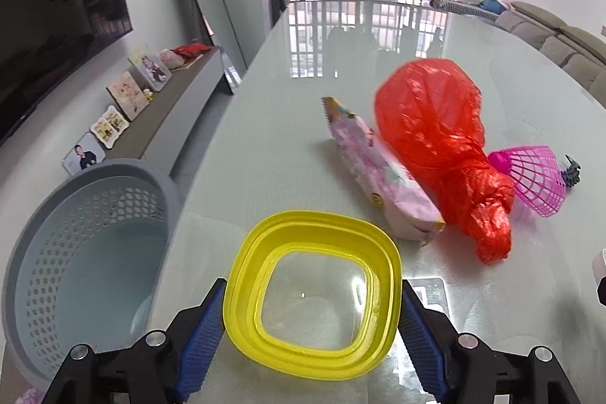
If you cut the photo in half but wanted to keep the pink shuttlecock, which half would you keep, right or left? Right
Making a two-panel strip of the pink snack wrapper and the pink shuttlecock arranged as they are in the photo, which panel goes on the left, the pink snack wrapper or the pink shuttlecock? The pink snack wrapper
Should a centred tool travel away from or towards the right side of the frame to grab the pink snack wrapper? Towards
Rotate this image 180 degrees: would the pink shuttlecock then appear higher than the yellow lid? No
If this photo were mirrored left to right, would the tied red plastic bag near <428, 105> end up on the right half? No
